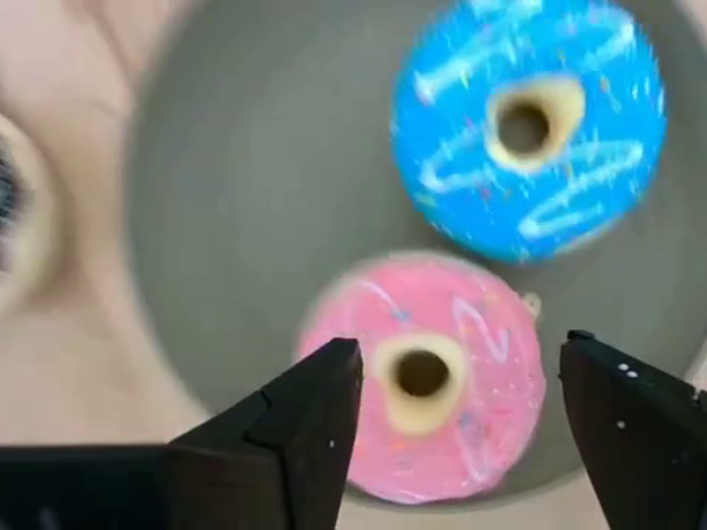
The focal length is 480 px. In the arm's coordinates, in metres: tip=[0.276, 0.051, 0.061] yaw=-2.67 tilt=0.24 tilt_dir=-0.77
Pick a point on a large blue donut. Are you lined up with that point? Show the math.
Large blue donut: at (503, 43)
Spot straight below the gripper: (458, 313)
Error right in the picture ≈ 0.011 m
Error up in the picture ≈ 0.077 m
Picture right, in the arm's axes = (cos(yaw), sin(yaw)) = (cos(-2.67), sin(-2.67)) = (-0.891, -0.454)
Picture up, in the arm's axes = (-sin(yaw), cos(yaw)) = (0.454, -0.891)
Move = error right × picture right + error up × picture up = 0.011 × (-0.891, -0.454) + 0.077 × (0.454, -0.891) = (0.025, -0.074) m
New position = tip + move = (0.276, 0.051) + (0.025, -0.074) = (0.301, -0.023) m
Distance to move = √(0.025² + (-0.074)²) = 0.078 m
Lined up (within 0.02 m)? 0.078 ≥ 0.02, so no
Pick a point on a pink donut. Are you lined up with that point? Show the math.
Pink donut: at (410, 295)
Spot straight below the gripper: (458, 313)
Error right in the picture ≈ -0.014 m
Error up in the picture ≈ 0.005 m
Picture right, in the arm's axes = (cos(yaw), sin(yaw)) = (cos(-2.67), sin(-2.67)) = (-0.891, -0.454)
Picture up, in the arm's axes = (-sin(yaw), cos(yaw)) = (0.454, -0.891)
Move = error right × picture right + error up × picture up = -0.014 × (-0.891, -0.454) + 0.005 × (0.454, -0.891) = (0.015, 0.002) m
New position = tip + move = (0.276, 0.051) + (0.015, 0.002) = (0.291, 0.053) m
Distance to move = √(0.015² + 0.002²) = 0.015 m
Lined up (within 0.02 m)? 0.015 < 0.02, so yes
